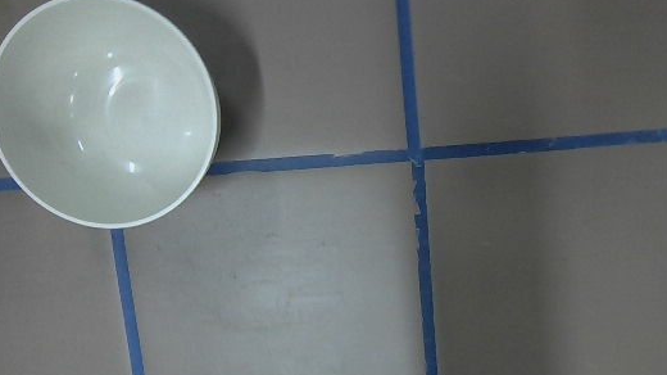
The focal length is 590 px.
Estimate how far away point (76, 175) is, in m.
0.434
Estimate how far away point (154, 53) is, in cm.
42.8
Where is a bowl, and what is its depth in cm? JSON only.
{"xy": [104, 108], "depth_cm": 44.6}
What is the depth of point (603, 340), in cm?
48.1
